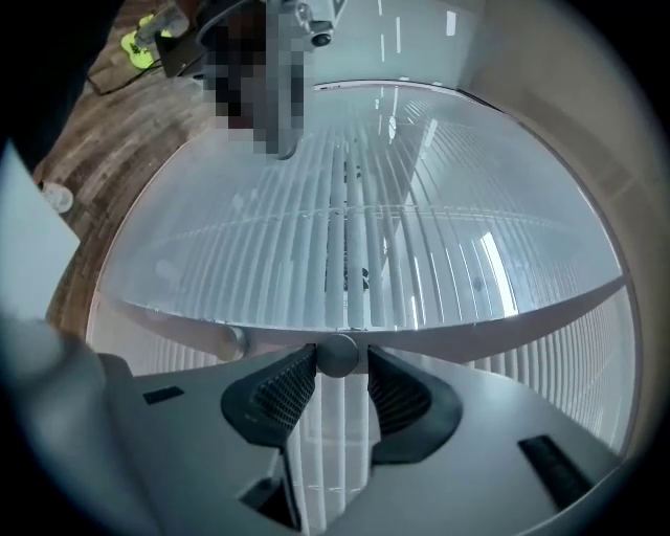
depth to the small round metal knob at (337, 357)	10.9 cm.
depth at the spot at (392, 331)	11.7 cm.
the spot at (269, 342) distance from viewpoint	12.4 cm.
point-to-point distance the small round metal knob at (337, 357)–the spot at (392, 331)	4.7 cm.
